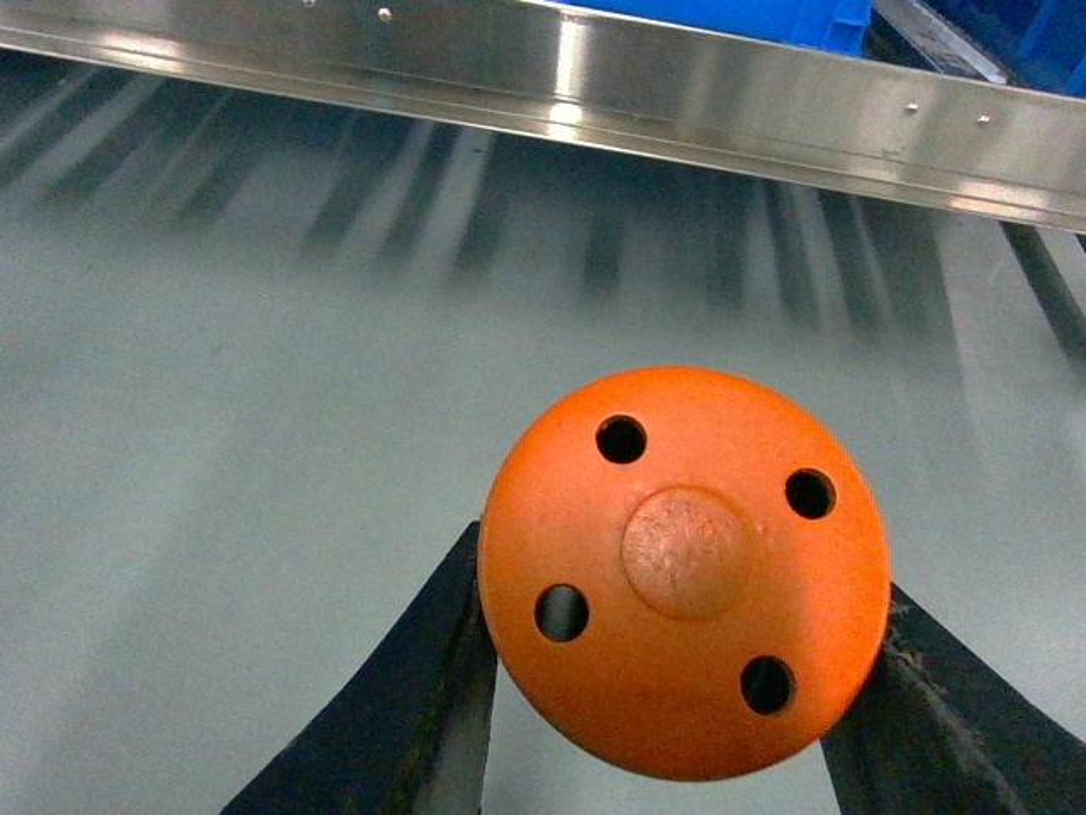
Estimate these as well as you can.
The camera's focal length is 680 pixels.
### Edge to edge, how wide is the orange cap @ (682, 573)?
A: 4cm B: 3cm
A: 4cm

